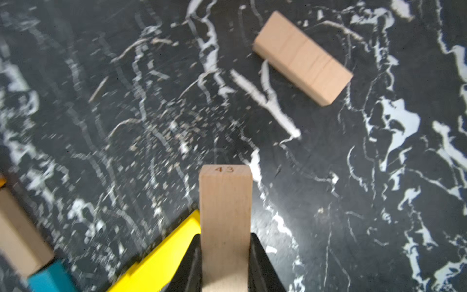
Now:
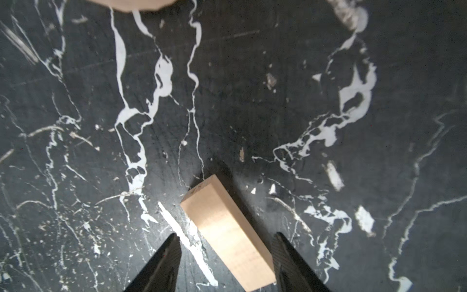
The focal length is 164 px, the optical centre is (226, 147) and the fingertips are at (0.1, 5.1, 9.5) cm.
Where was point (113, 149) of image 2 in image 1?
[187, 38]
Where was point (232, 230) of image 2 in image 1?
[304, 42]
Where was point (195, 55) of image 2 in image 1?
out of view
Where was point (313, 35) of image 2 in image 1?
out of view
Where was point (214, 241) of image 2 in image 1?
[291, 61]
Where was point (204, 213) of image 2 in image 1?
[279, 35]
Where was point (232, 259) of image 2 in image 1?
[309, 73]
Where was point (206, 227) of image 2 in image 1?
[281, 50]
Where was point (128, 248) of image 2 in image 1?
[212, 132]
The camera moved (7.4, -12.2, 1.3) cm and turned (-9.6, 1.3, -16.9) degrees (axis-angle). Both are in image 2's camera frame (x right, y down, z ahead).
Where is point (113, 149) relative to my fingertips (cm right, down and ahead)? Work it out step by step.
In image 1: (187, 38)
Lens distortion: small
With the camera's turn undone = (187, 38) rotated by (9.6, -1.3, 16.9) degrees = (220, -16)
Parallax in y = -16 - 149 = -165 px
Pixels from centre = -16 - 147 = -163 px
Depth = (focal length * move down - pixels from centre * move ahead) / parallax = (164 * (-12.2) - (-163) * 1.3) / (-165) = (-2000.8 - (-211.9)) / (-165) = -1788.9 / (-165) = 10.8 cm
Right of the camera = (x - centre x) * depth / focal length = (113 - 226) * 10.8 / 164 = -7.4 cm
Down from the camera = (y - centre y) * depth / focal length = (149 - 147) * 10.8 / 164 = 0.1 cm
Offset = (right, down, depth) - fingertips = (-7.4, 0.1, 10.8) - (0.1, 5.1, 9.5) = (-7.5, -5.0, 1.3) cm
Between the fingers? no
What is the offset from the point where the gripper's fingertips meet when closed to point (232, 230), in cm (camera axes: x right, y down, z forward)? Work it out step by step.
In image 1: (304, 42)
Lens distortion: small
With the camera's turn undone = (304, 42) rotated by (9.6, -1.3, 16.9) degrees = (343, 32)
Parallax in y = 32 - 230 = -198 px
Pixels from centre = 32 - 147 = -115 px
Depth = (focal length * move down - pixels from centre * move ahead) / parallax = (164 * (-12.2) - (-115) * 1.3) / (-198) = (-2000.8 - (-149.5)) / (-198) = -1851.3 / (-198) = 9.3 cm
Right of the camera ≈ 0.3 cm
Down from the camera ≈ 4.4 cm
Offset = (right, down, depth) - fingertips = (0.3, 4.4, 9.3) - (0.1, 5.1, 9.5) = (0.2, -0.7, -0.2) cm
Between the fingers? yes
